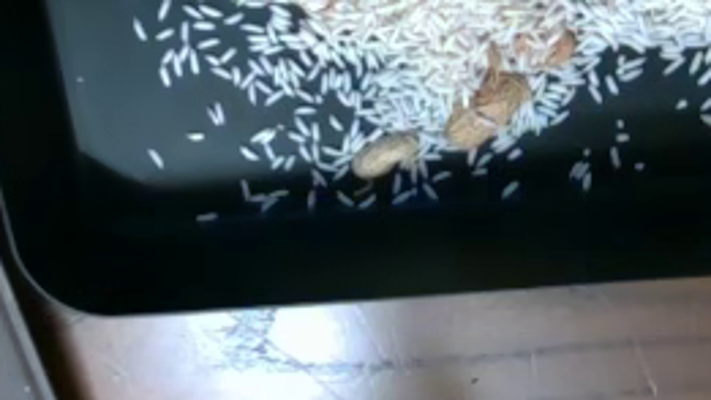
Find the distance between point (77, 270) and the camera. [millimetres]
about 260 millimetres
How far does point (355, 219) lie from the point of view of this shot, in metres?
about 0.280 metres
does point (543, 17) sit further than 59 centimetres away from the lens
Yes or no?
no
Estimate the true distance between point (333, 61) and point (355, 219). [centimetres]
about 5.1 centimetres
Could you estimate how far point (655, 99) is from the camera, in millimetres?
about 266 millimetres
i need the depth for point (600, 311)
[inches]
about 11.8 inches
